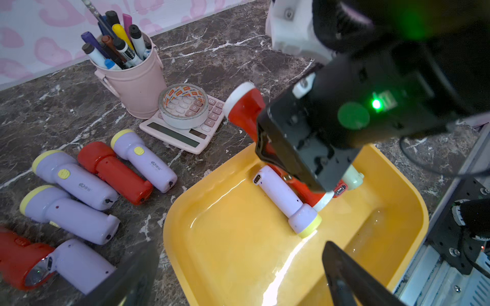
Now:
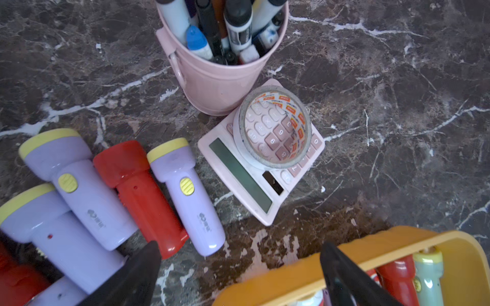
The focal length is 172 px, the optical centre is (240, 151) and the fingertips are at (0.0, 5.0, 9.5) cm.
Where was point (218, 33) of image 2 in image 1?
[118, 57]
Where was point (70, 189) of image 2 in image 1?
[65, 176]
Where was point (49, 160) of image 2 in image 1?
[50, 164]
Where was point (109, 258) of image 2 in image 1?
[98, 216]
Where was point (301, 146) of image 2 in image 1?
[204, 105]
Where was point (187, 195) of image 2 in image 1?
[140, 155]
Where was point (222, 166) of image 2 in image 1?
[158, 132]
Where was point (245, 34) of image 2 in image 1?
[129, 53]
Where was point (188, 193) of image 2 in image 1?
[140, 153]
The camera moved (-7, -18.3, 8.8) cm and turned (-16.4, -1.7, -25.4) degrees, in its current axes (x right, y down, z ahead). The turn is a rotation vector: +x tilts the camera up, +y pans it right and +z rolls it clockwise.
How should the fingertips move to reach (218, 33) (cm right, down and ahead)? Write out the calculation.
In image 1: (118, 57)
Lens distortion: small
Without the rotation = (118, 57) rotated by (16.4, 1.7, 25.4) degrees = (169, -78)
Shift in y = -78 − 33 = -111 px
Pixels from centre = -78 − 151 = -229 px
Depth = (focal length × move down − pixels from centre × move ahead) / shift = (172 × (-18.3) − (-229) × 8.8) / (-111) = (-3147.6 − (-2015.2)) / (-111) = -1132.4 / (-111) = 10.2 cm
Right of the camera ≈ -1.3 cm
Down from the camera ≈ -6.6 cm
From the fingertips = (right, down, depth) − fingertips = (-1.3, -6.6, 10.2) − (0.0, 5.0, 9.5) = (-1.3, -11.6, 0.7) cm
Would closing now pinch that exact spot? no
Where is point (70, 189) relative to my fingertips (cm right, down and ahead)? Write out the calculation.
In image 1: (65, 176)
Lens distortion: small
Without the rotation = (65, 176) rotated by (16.4, 1.7, 25.4) degrees = (82, 48)
Shift in y = 48 − 189 = -141 px
Pixels from centre = 48 − 151 = -103 px
Depth = (focal length × move down − pixels from centre × move ahead) / shift = (172 × (-18.3) − (-103) × 8.8) / (-141) = (-3147.6 − (-906.4)) / (-141) = -2241.2 / (-141) = 15.9 cm
Right of the camera ≈ -15.8 cm
Down from the camera ≈ 3.3 cm
From the fingertips = (right, down, depth) − fingertips = (-15.8, 3.3, 15.9) − (0.0, 5.0, 9.5) = (-15.8, -1.7, 6.4) cm
Would closing now pinch that exact spot? no
